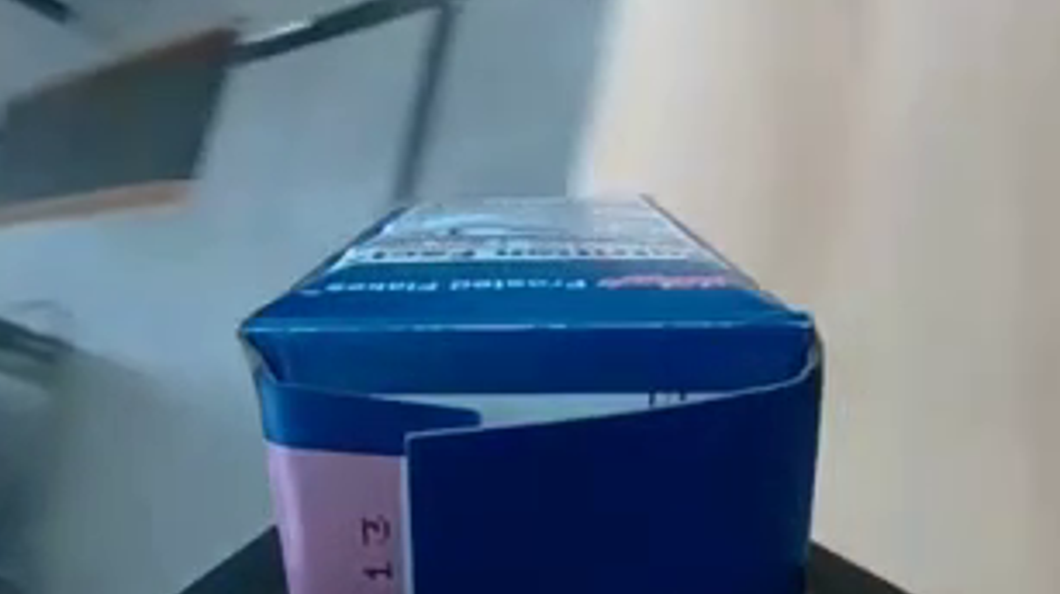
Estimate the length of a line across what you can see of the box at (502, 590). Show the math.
True size: about 3.5 cm
Edge pixels: (291, 590), (799, 590)
Size in the image = 799 - 291 = 508 px
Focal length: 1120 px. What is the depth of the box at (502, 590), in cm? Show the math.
Depth = focal length * true size / size in the image = 1120 * 3.5 / 508 = 7.7 cm
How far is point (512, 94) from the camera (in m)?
2.029
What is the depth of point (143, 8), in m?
3.333
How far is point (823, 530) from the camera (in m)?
0.307
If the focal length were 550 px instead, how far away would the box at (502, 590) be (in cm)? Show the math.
Depth = focal length * true size / size in the image = 550 * 3.5 / 508 = 3.8 cm
